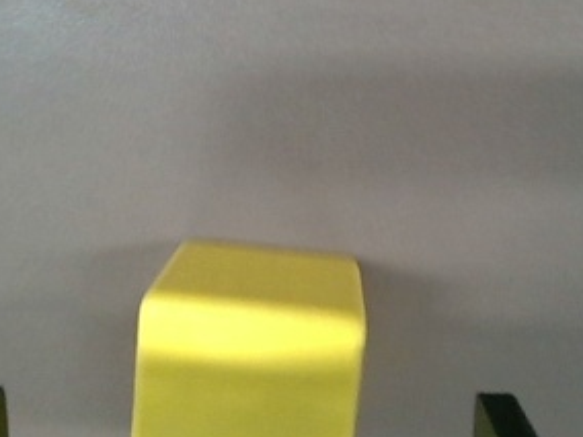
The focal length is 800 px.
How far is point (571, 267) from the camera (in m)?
0.219
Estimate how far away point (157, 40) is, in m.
0.215
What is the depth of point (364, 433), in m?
0.226
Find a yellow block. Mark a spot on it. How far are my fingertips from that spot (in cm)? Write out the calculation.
Where the fingertips would meet: pixel (248, 413), depth ≈ 16.4 cm
Yellow block: pixel (249, 384), depth ≈ 16.9 cm
Forward = object depth − fingertip depth = 16.9 − 16.4 = 0.5 cm
Right of the fingertips ≈ 0.0 cm
Down from the fingertips ≈ -0.4 cm
Straight-line distance = √(forward² + right² + down²) = √(0.5² + 0.0² + (-0.4)²) = 0.6 cm
